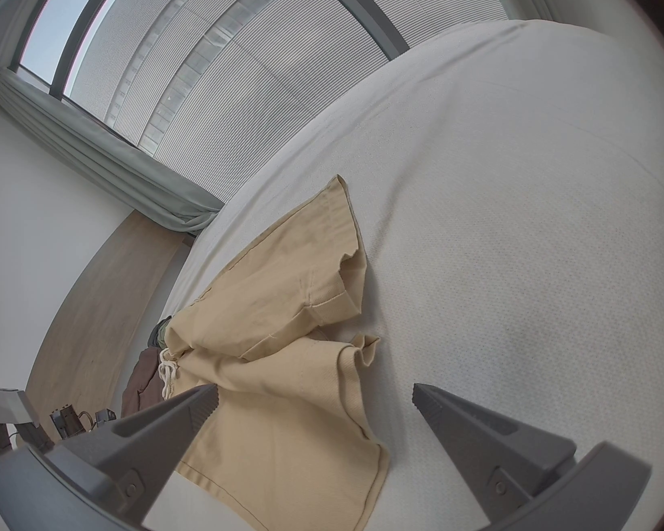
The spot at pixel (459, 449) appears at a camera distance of 51mm.
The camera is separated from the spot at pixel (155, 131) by 849mm.
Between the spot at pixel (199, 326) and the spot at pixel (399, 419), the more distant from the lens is the spot at pixel (199, 326).
